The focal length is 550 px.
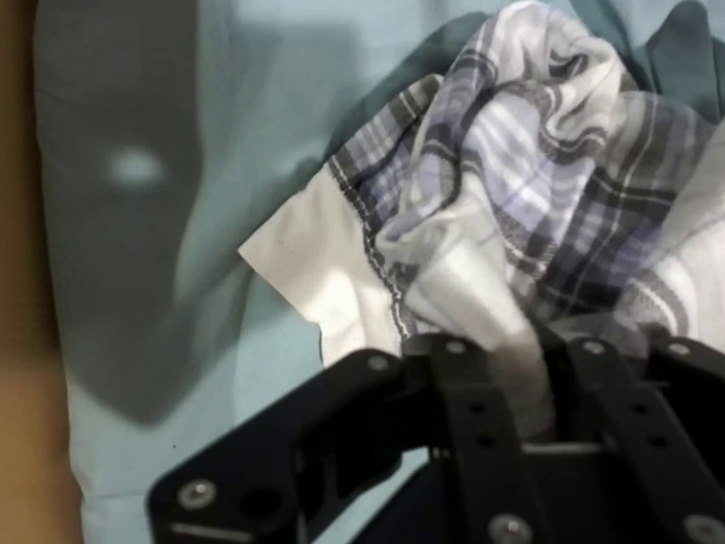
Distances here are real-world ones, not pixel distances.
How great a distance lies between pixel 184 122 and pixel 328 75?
7.8 centimetres

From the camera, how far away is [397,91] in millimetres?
299

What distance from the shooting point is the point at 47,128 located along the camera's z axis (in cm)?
26.8

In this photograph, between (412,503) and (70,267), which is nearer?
(412,503)

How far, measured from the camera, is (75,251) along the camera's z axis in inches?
11.33

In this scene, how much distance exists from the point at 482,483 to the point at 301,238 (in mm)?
248

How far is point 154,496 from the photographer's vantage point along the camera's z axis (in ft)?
0.273

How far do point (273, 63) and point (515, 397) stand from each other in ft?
0.748

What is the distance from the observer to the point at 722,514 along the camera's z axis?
0.070 meters

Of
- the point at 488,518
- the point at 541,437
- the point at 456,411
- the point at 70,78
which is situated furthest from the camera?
the point at 70,78

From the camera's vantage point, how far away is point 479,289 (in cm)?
13.4

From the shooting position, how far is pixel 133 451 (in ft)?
1.082

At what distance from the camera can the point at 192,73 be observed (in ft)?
0.931

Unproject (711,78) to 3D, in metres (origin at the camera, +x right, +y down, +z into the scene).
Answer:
(0.183, -0.101, 0.287)

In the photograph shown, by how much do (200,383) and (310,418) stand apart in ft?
0.840

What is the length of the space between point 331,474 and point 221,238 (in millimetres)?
233

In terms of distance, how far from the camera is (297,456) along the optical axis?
0.093 meters

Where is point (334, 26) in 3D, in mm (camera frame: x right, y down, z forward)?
(-14, -127, 287)

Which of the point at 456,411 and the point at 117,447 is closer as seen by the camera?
the point at 456,411

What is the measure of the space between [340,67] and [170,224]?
0.123 m

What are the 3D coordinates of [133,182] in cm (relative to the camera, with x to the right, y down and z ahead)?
(-11.6, -4.5, 28.3)

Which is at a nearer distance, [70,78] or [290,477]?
[290,477]

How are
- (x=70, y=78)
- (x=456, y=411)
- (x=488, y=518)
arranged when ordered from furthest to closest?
1. (x=70, y=78)
2. (x=456, y=411)
3. (x=488, y=518)
